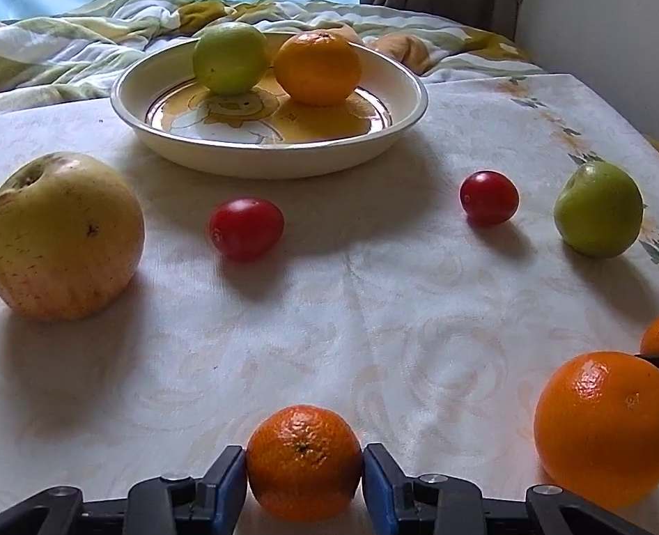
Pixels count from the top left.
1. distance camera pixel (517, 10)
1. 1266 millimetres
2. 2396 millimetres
1.
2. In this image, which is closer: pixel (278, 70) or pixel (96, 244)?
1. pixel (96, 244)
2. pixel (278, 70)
1.
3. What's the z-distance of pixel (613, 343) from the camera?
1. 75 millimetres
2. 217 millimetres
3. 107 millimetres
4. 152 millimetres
2.
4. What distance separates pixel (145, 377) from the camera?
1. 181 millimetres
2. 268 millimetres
1.
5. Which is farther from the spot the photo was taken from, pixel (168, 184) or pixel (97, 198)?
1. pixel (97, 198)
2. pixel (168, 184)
2.
